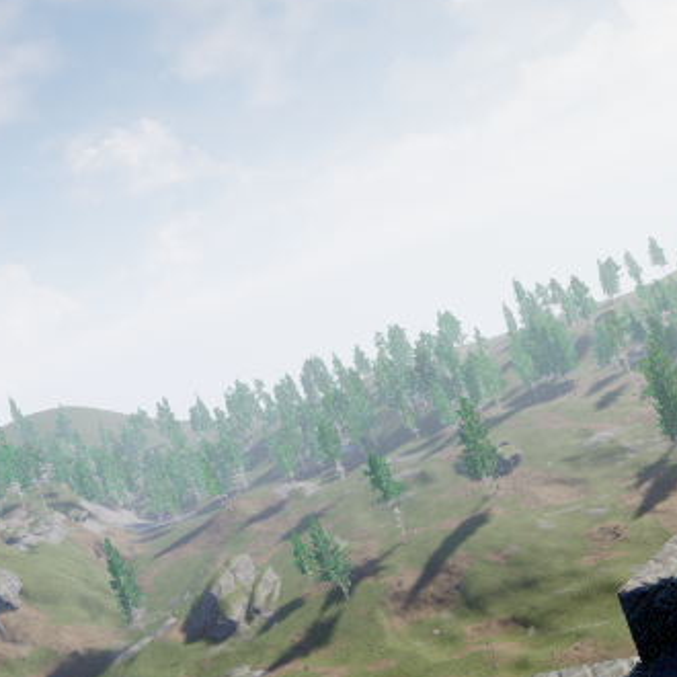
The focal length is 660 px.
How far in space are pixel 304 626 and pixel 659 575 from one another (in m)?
72.9

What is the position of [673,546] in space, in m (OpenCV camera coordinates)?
(3.74, 2.38, 8.00)

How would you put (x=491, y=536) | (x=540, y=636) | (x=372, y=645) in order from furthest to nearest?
(x=491, y=536) → (x=372, y=645) → (x=540, y=636)

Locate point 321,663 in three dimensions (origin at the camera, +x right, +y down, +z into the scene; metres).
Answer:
(-2.30, 32.73, 66.48)

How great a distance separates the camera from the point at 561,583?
2665 inches

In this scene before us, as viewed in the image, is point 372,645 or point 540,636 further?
point 372,645

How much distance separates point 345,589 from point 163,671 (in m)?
22.2

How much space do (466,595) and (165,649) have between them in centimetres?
3554

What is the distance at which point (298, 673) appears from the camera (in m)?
64.7

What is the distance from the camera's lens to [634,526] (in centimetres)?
7170

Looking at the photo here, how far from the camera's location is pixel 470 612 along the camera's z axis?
232ft

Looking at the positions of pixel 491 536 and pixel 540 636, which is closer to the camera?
pixel 540 636

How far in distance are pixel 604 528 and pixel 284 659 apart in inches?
1442

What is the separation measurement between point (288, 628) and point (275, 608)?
560cm

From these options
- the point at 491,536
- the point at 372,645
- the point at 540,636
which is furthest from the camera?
the point at 491,536

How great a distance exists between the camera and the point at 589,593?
63709 millimetres

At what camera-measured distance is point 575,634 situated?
5791 centimetres

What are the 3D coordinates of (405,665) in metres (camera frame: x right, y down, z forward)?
(5.61, 30.33, 62.11)

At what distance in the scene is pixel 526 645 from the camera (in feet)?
201

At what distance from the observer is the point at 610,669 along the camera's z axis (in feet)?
18.9

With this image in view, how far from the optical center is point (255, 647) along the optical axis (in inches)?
2837

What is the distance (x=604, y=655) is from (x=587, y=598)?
1154 cm
